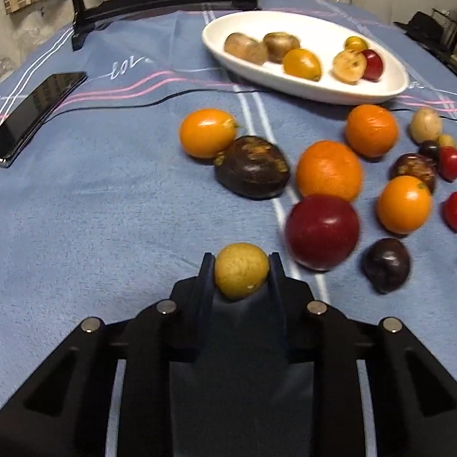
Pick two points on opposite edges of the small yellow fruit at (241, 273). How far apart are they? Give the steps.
Real size ≈ 2.7 cm
Endpoints: (241, 242), (241, 299)
Size in pixels = 299 − 242 = 57 px
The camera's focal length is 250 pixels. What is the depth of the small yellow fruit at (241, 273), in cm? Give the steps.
Distance = focal length × real size ÷ size in pixels = 250 × 2.7 ÷ 57 = 11.8 cm
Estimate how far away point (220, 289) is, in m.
0.112
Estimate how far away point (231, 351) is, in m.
0.106
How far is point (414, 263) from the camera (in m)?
0.135
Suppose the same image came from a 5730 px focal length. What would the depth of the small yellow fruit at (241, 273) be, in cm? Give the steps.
Distance = focal length × real size ÷ size in pixels = 5730 × 2.7 ÷ 57 = 271.4 cm
